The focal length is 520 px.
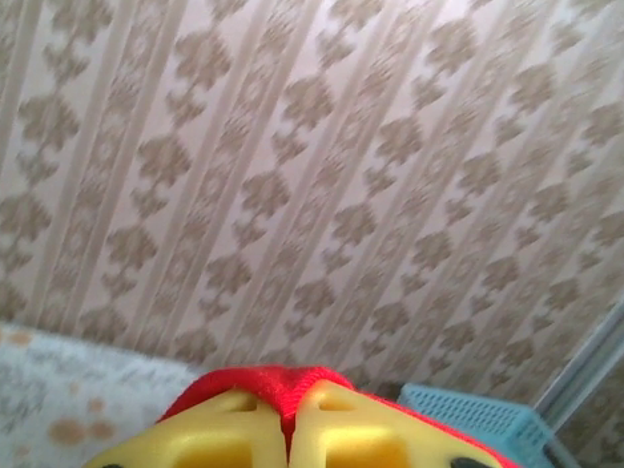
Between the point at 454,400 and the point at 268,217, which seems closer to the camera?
the point at 268,217

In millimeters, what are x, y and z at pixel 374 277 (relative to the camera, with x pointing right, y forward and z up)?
(95, 808, -66)

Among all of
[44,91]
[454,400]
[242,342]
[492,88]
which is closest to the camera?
[44,91]

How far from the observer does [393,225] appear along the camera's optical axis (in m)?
0.770

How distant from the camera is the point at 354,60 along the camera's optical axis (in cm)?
63.7

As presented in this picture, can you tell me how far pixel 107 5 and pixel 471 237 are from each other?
599 millimetres

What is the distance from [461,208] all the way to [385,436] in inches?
29.28

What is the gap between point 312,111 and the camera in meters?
0.656

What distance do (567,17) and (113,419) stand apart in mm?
769

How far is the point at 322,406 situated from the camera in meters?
0.083

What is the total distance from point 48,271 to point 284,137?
0.364 m

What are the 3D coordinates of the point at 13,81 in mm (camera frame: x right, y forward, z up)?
(-337, 555, 172)

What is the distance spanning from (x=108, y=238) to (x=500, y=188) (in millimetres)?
565

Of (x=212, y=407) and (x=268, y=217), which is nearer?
(x=212, y=407)

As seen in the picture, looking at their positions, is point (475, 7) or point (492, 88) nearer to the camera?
point (475, 7)

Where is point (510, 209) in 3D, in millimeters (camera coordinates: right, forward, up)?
(300, 806, 38)

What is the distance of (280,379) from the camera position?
8.8 cm

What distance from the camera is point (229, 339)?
80.3 cm

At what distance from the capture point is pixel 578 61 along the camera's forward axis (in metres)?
0.709

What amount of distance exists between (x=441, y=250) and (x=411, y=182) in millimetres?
133

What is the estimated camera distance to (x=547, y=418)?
1.044 m

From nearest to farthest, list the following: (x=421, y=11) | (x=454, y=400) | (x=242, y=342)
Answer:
(x=421, y=11)
(x=242, y=342)
(x=454, y=400)

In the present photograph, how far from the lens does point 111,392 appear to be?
667mm
